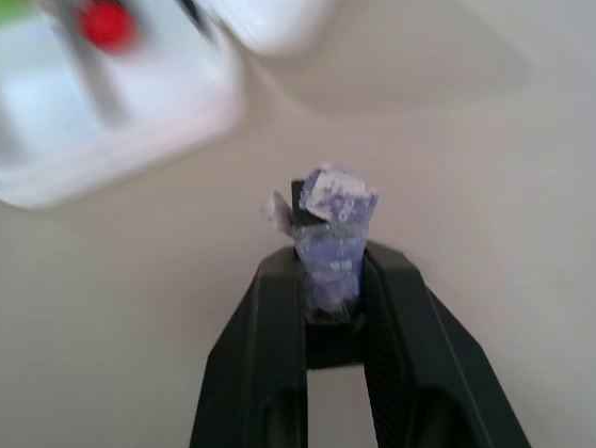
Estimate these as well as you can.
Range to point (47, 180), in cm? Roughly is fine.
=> 14 cm
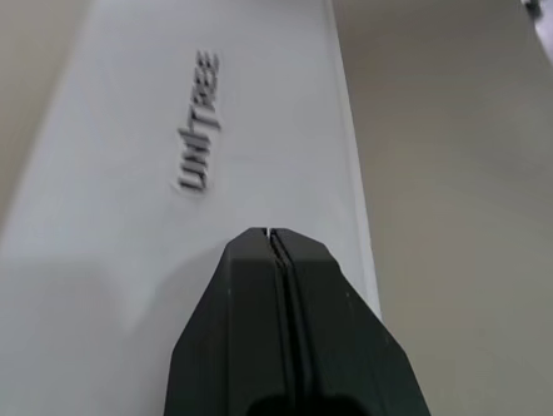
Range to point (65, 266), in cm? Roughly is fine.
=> 10 cm
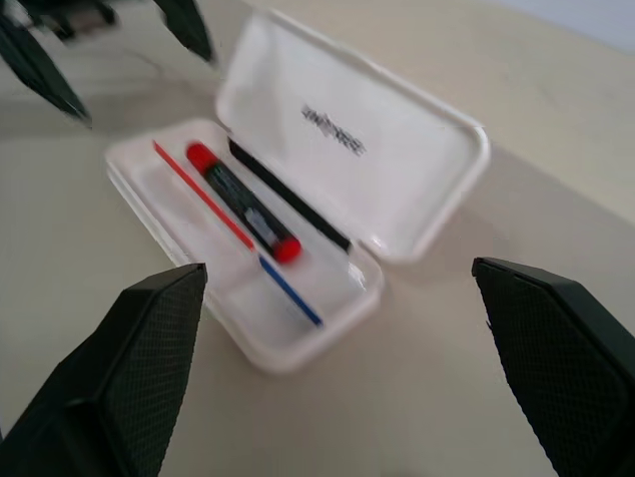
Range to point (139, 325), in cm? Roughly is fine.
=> 7 cm
